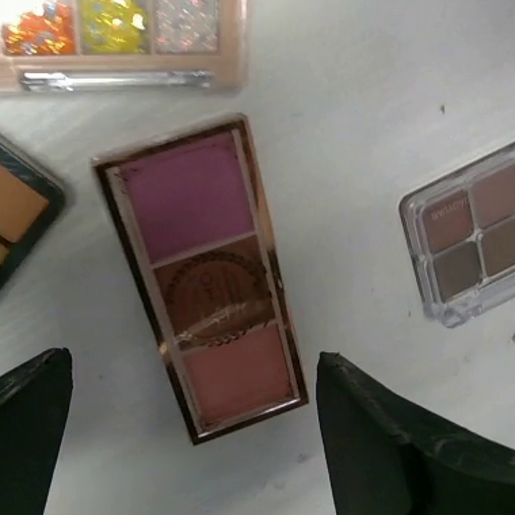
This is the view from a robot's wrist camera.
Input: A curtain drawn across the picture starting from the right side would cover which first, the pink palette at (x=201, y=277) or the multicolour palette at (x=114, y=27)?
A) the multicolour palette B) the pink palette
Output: B
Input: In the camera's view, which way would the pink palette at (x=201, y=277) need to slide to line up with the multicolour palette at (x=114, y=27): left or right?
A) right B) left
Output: B
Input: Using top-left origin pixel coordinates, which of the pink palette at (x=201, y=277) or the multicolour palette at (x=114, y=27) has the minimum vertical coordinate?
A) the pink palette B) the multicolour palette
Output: B
